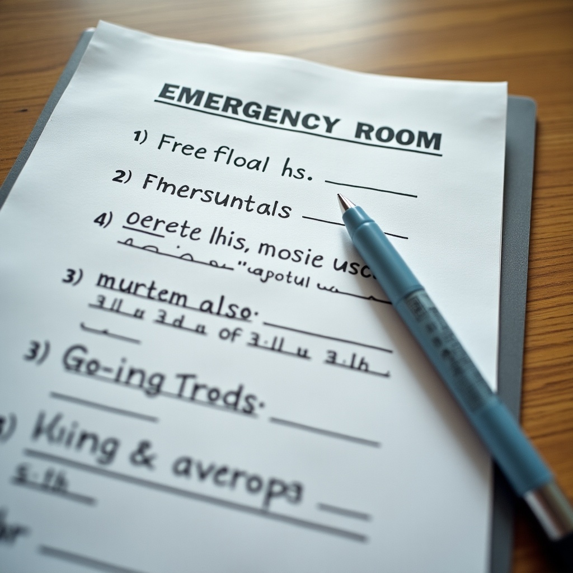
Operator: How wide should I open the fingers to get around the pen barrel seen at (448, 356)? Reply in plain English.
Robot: I'd put it at 0.011 meters.
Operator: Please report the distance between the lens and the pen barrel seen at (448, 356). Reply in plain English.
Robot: 0.245 meters.
